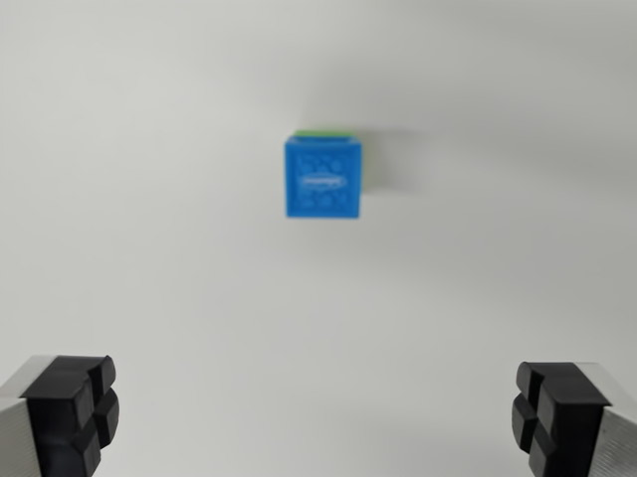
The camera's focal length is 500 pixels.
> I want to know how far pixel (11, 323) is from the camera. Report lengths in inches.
Depth: 19.7 inches.
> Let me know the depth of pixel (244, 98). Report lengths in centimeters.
Looks like 44.0 centimeters.
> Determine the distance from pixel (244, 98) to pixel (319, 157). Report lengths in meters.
Around 0.130 meters, point to point.
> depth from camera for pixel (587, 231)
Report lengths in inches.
Roughly 18.6 inches.
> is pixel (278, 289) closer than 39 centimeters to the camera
No.
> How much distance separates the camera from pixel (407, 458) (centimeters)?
It's roughly 54.5 centimeters from the lens.
